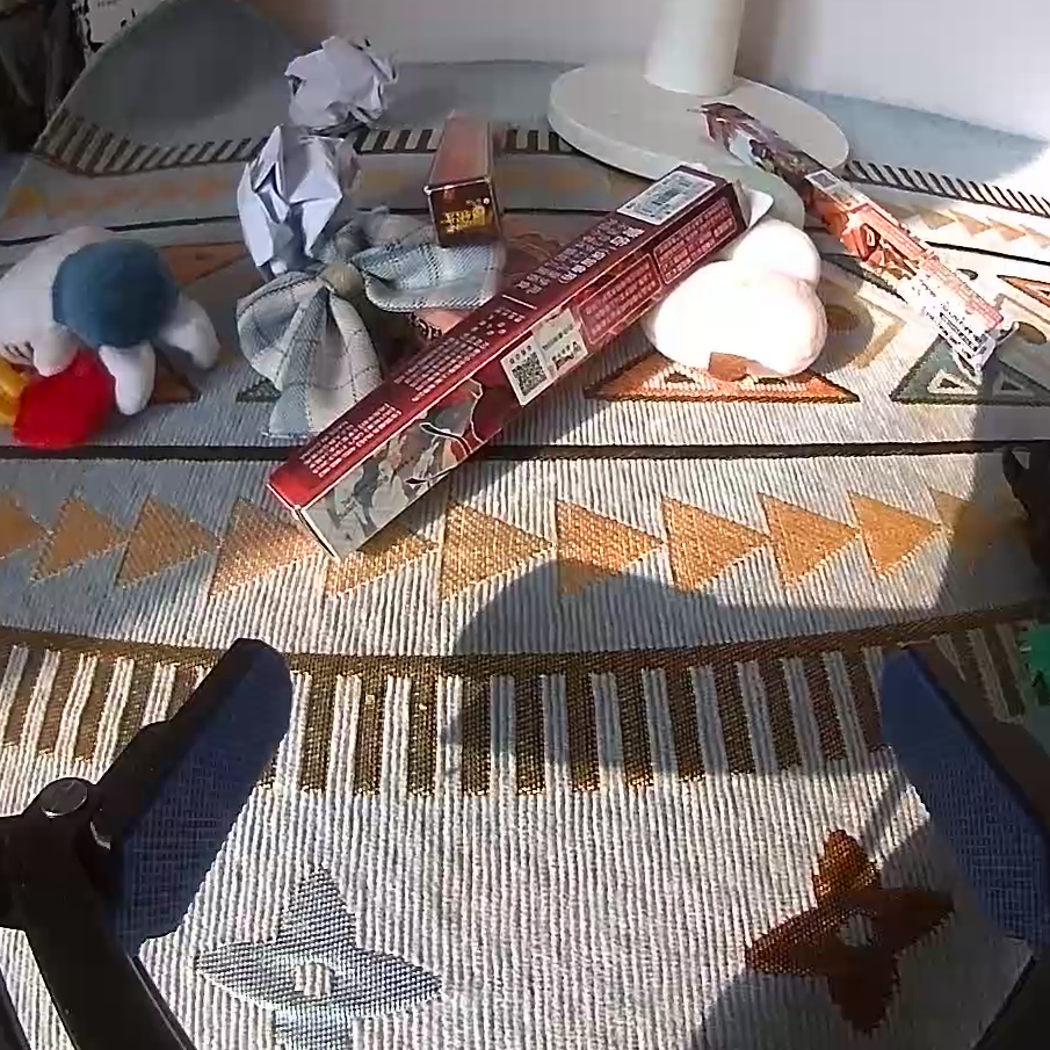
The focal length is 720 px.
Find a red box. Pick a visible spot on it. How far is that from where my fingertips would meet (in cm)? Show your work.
Where the fingertips would meet: at (578, 626), depth ≈ 13.1 cm
Red box: at (461, 391), depth ≈ 15.9 cm
Forward = object depth - fingertip depth = 15.9 - 13.1 = 2.8 cm
Right of the fingertips ≈ -2.6 cm
Down from the fingertips ≈ -4.6 cm
Distance = √(forward² + right² + down²) = √(2.8² + (-2.6)² + (-4.6)²) = 6.0 cm
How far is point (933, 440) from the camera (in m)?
0.204
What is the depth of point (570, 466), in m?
0.183
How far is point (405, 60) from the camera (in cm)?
39.3
